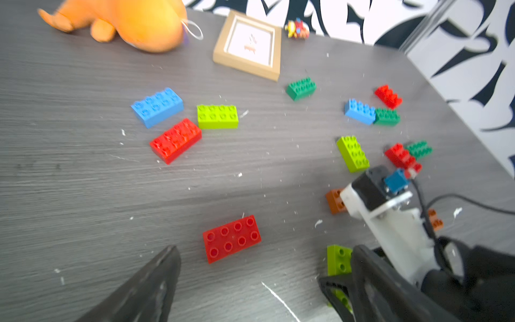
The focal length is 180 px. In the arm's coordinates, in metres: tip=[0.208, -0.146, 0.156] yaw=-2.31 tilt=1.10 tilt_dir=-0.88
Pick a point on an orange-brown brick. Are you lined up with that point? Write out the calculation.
Orange-brown brick: pixel (337, 206)
Where the gripper would land if lowered vertically: (229, 274)
Offset right in the image ≈ 0.151 m
Offset up in the image ≈ 0.082 m
Image right, in the arm's axes = (cos(yaw), sin(yaw)) = (cos(-2.31), sin(-2.31)) = (-0.674, -0.739)
Image up, in the arm's axes = (-sin(yaw), cos(yaw)) = (0.739, -0.674)
Move = offset right × image right + offset up × image up = 0.151 × (-0.674, -0.739) + 0.082 × (0.739, -0.674) = (-0.041, -0.167) m
Goal = tip + move = (0.208, -0.146) + (-0.041, -0.167) = (0.167, -0.313) m
Distance to move = √((-0.041)² + (-0.167)²) = 0.172 m
Lined up (within 0.02 m)? 0.172 ≥ 0.02, so no
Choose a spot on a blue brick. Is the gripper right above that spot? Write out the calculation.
Blue brick: pixel (163, 104)
Where the gripper would land if lowered vertically: (229, 274)
Offset right in the image ≈ -0.124 m
Offset up in the image ≈ 0.206 m
Image right, in the arm's axes = (cos(yaw), sin(yaw)) = (cos(-2.31), sin(-2.31)) = (-0.674, -0.739)
Image up, in the arm's axes = (-sin(yaw), cos(yaw)) = (0.739, -0.674)
Move = offset right × image right + offset up × image up = -0.124 × (-0.674, -0.739) + 0.206 × (0.739, -0.674) = (0.236, -0.047) m
Goal = tip + move = (0.208, -0.146) + (0.236, -0.047) = (0.444, -0.193) m
Distance to move = √(0.236² + (-0.047)²) = 0.241 m
Lined up (within 0.02 m)? 0.241 ≥ 0.02, so no
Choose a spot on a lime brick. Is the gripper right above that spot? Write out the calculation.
Lime brick: pixel (217, 116)
Where the gripper would land if lowered vertically: (229, 274)
Offset right in the image ≈ -0.042 m
Offset up in the image ≈ 0.204 m
Image right, in the arm's axes = (cos(yaw), sin(yaw)) = (cos(-2.31), sin(-2.31)) = (-0.674, -0.739)
Image up, in the arm's axes = (-sin(yaw), cos(yaw)) = (0.739, -0.674)
Move = offset right × image right + offset up × image up = -0.042 × (-0.674, -0.739) + 0.204 × (0.739, -0.674) = (0.179, -0.106) m
Goal = tip + move = (0.208, -0.146) + (0.179, -0.106) = (0.387, -0.252) m
Distance to move = √(0.179² + (-0.106)²) = 0.208 m
Lined up (within 0.02 m)? 0.208 ≥ 0.02, so no
